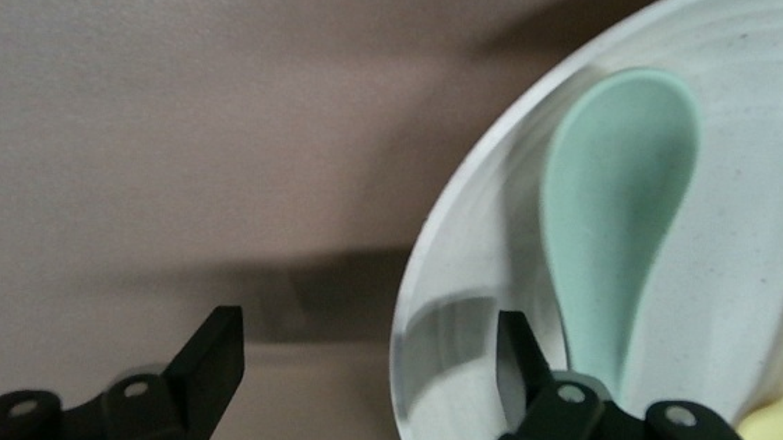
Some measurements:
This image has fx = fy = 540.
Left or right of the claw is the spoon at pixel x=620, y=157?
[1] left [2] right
2

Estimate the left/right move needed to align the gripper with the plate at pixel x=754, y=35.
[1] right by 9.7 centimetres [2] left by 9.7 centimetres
1

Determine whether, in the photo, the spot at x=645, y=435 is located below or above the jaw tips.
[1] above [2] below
2

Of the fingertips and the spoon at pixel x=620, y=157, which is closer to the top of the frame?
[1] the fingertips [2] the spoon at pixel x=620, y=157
2

